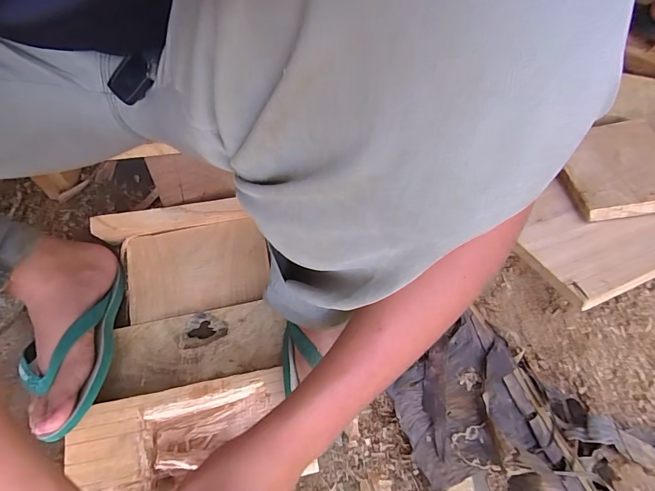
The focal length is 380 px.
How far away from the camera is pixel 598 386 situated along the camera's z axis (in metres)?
0.46

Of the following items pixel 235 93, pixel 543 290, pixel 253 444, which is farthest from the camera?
pixel 543 290

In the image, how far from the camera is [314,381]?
0.970ft

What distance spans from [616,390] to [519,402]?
0.13 meters

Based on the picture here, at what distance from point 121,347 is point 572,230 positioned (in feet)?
2.02

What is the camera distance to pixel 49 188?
56.2 centimetres

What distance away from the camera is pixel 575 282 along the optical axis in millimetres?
441

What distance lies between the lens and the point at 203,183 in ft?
1.86

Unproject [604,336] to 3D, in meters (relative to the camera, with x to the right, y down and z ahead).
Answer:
(0.359, 0.118, 0.489)

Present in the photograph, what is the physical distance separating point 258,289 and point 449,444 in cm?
29.9

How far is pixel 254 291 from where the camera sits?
526 millimetres

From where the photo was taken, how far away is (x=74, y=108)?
365 millimetres

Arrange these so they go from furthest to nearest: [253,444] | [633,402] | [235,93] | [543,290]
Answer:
[543,290]
[633,402]
[253,444]
[235,93]

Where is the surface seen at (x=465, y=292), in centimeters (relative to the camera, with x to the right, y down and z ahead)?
(10.8, 3.7, 29.6)

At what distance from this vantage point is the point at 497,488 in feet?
1.37

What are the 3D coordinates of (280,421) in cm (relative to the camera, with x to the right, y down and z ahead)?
(-3.6, 13.3, 28.6)

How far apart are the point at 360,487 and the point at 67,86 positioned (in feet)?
1.72

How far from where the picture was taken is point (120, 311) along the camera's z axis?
0.51m

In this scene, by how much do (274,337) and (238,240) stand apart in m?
0.15

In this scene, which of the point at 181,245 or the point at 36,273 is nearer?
the point at 36,273

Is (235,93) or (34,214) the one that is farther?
(34,214)

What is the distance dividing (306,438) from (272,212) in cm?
20.1

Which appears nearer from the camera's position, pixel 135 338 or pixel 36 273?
pixel 36 273
